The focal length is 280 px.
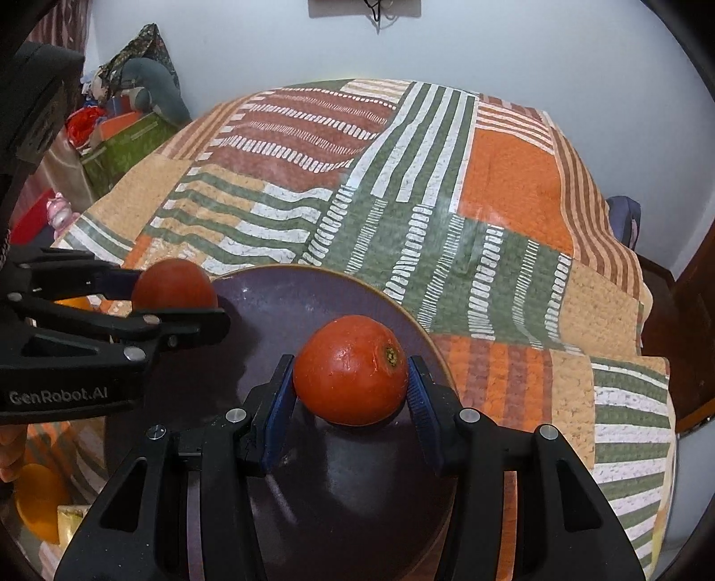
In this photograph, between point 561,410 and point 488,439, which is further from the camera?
point 561,410

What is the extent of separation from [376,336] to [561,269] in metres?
0.191

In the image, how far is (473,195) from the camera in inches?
8.54

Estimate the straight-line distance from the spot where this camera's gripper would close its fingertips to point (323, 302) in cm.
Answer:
4.3

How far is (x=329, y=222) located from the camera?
0.740 ft

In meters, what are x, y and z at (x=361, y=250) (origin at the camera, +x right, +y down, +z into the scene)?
(0.010, -0.037, 0.219)

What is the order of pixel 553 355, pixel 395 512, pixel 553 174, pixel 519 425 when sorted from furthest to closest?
pixel 553 174 > pixel 553 355 > pixel 519 425 > pixel 395 512

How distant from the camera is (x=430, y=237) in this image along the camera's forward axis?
0.213 metres

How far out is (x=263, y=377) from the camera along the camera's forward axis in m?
0.138

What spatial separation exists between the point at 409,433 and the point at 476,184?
0.220 meters

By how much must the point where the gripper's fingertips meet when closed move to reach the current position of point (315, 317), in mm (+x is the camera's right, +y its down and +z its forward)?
(-19, -25, 19)

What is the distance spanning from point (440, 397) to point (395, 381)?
1.9cm

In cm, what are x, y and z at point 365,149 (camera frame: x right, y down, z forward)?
(1.7, -15.3, 26.0)

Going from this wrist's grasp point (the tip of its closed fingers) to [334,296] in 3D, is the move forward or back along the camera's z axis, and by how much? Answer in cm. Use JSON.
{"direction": "forward", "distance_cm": 2.4}

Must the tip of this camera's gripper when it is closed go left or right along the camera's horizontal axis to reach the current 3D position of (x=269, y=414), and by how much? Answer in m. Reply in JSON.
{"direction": "left", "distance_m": 0.026}

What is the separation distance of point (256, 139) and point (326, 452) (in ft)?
1.007

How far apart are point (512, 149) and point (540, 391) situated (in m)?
0.275

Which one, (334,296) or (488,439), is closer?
(488,439)

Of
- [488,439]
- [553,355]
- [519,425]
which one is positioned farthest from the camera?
[553,355]

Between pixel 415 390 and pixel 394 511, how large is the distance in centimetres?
5.6

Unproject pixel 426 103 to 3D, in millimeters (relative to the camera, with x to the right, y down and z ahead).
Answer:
(107, -267, 301)

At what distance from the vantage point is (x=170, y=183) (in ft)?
0.846

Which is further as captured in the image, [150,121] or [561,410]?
[150,121]

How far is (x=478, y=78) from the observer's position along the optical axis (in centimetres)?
68.8

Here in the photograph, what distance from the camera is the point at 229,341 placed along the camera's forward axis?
147mm

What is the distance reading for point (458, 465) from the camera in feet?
0.201

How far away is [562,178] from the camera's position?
0.761ft
